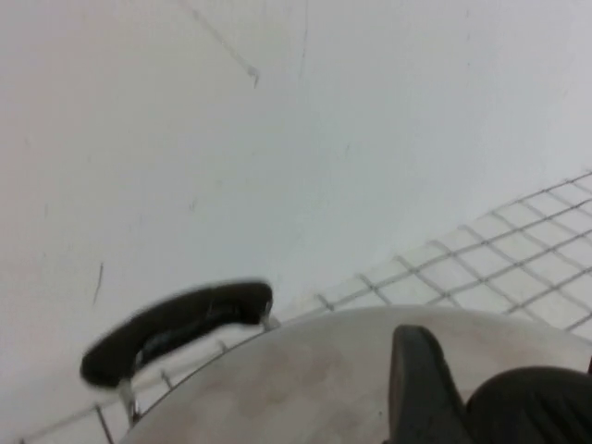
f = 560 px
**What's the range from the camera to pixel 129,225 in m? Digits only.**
0.350

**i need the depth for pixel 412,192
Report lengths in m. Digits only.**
0.540

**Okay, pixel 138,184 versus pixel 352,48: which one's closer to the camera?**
pixel 138,184

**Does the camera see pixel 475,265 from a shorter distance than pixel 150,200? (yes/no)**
no

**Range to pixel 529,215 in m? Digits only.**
0.713

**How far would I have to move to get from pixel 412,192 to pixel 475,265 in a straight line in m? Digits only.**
0.133

